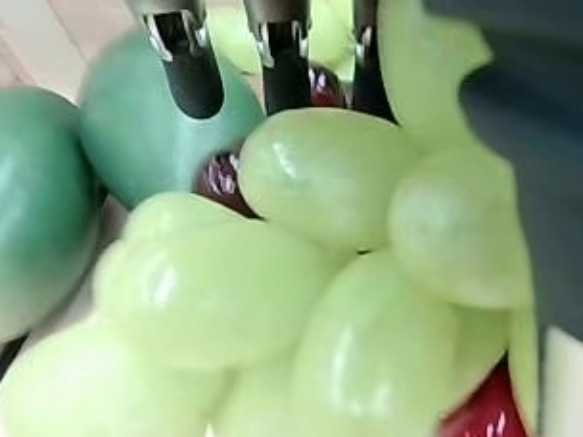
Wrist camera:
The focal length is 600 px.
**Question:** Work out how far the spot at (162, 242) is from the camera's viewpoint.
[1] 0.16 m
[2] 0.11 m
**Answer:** [2] 0.11 m

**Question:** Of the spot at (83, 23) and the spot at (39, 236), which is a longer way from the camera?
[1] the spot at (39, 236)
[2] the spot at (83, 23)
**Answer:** [2] the spot at (83, 23)

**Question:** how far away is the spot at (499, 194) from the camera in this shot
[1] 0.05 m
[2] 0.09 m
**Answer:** [2] 0.09 m

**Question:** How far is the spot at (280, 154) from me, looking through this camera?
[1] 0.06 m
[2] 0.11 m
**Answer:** [2] 0.11 m

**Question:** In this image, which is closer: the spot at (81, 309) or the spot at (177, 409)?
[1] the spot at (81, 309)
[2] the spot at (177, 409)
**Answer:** [2] the spot at (177, 409)

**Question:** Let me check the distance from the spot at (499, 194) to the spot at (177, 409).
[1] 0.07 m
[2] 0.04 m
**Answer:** [1] 0.07 m

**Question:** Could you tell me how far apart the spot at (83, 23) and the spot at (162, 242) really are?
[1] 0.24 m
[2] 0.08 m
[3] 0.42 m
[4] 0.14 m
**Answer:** [1] 0.24 m

